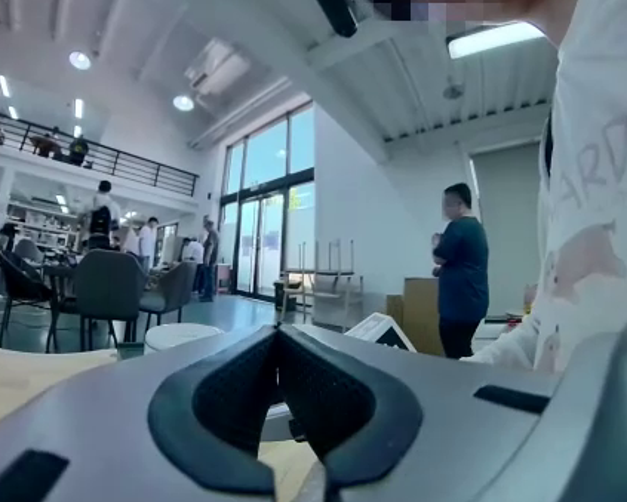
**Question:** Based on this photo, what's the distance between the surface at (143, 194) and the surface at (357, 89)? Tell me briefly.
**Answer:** Somewhere around 4.92 m.

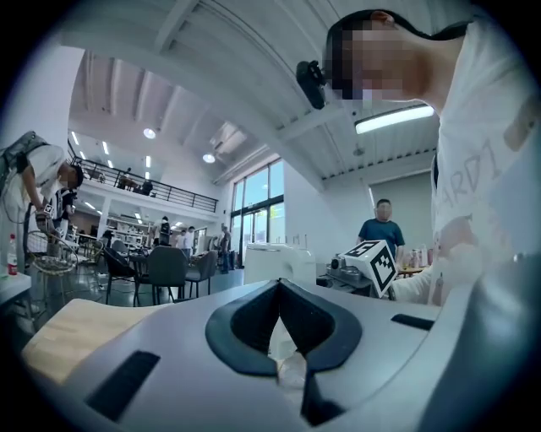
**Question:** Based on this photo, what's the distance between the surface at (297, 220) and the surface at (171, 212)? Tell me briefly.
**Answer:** Somewhere around 4.75 m.

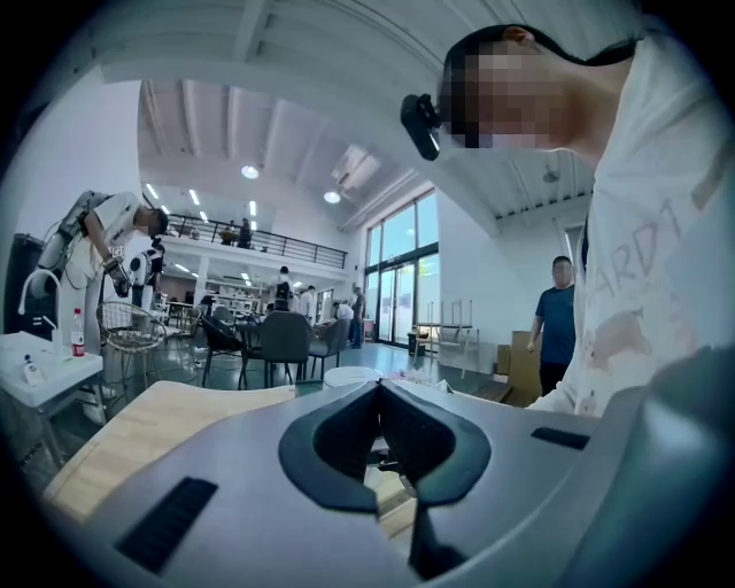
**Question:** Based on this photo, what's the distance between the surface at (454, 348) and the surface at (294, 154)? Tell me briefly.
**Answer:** Somewhere around 6.58 m.

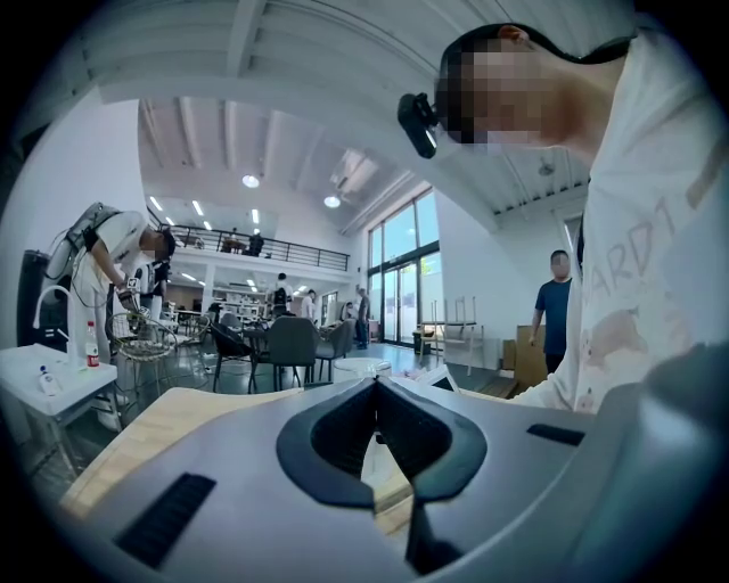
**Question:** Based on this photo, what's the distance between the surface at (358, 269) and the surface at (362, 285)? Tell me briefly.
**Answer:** Somewhere around 0.58 m.

